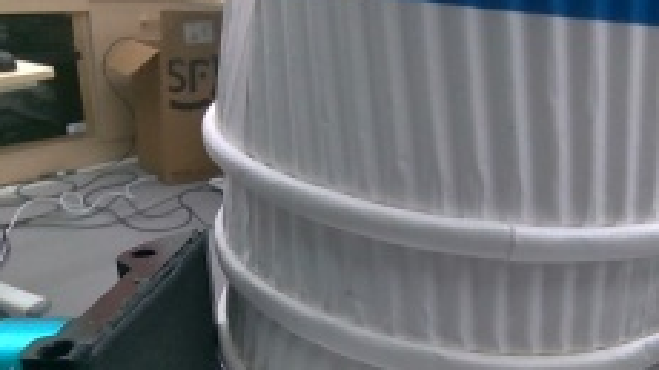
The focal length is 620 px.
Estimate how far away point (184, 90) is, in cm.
234.6
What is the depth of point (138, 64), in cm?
226.3
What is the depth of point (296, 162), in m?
0.063
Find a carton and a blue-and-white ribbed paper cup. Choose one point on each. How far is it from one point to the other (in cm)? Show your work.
Carton: pixel (159, 70), depth ≈ 227.6 cm
Blue-and-white ribbed paper cup: pixel (494, 67), depth ≈ 5.3 cm
Difference across the image ≈ 111.9 cm
Depth difference = 227.6 - 5.3 = 222.3 cm
Straight-line distance = sqrt(difference across the image^2 + depth difference^2) = sqrt(111.9^2 + 222.3^2) = 248.9 cm
